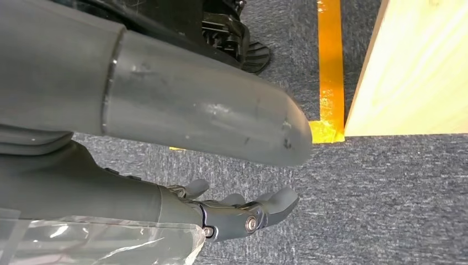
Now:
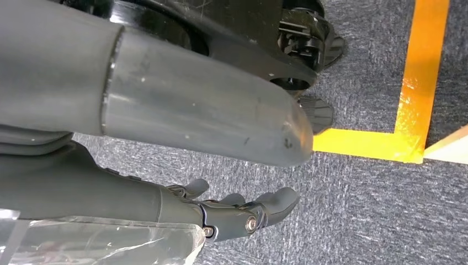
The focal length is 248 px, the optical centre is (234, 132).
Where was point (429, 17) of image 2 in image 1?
[329, 26]
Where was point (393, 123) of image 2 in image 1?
[318, 112]
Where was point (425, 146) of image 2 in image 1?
[344, 126]
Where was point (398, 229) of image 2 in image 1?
[336, 200]
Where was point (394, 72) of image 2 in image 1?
[312, 71]
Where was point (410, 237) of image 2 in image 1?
[346, 204]
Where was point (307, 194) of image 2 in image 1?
[259, 186]
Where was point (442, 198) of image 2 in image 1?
[363, 166]
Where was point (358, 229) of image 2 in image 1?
[306, 208]
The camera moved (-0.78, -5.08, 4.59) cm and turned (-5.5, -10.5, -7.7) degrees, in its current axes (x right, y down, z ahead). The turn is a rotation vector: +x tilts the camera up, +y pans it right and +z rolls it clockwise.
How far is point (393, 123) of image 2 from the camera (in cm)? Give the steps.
Match in image 1: (318, 112)
Lens distortion: small
With the camera's turn undone = (318, 112) rotated by (5.5, 10.5, 7.7) degrees = (378, 101)
Shift in y = 101 − 123 = -22 px
Pixels from centre = 101 − 132 = -31 px
Depth = (focal length × move down − pixels from centre × move ahead) / shift = (248 × (-5.08) − (-31) × 4.59) / (-22) = (-1259.84 − (-142.29)) / (-22) = -1117.55 / (-22) = 50.8 cm
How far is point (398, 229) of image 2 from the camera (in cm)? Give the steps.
Match in image 1: (336, 200)
Lens distortion: small
With the camera's turn undone = (336, 200) rotated by (5.5, 10.5, 7.7) degrees = (381, 197)
Shift in y = 197 − 229 = -32 px
Pixels from centre = 197 − 132 = 65 px
Depth = (focal length × move down − pixels from centre × move ahead) / shift = (248 × (-5.08) − 65 × 4.59) / (-32) = (-1259.84 − 298.35) / (-32) = -1558.19 / (-32) = 48.7 cm
